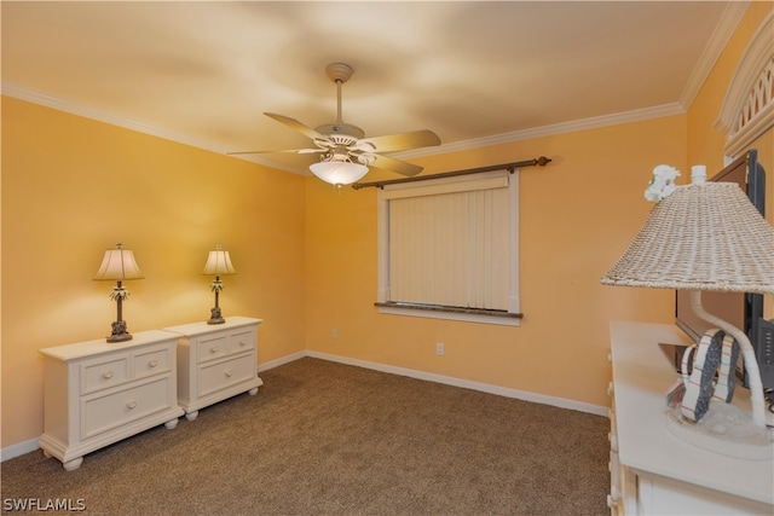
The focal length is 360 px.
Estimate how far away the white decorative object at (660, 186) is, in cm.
92.6
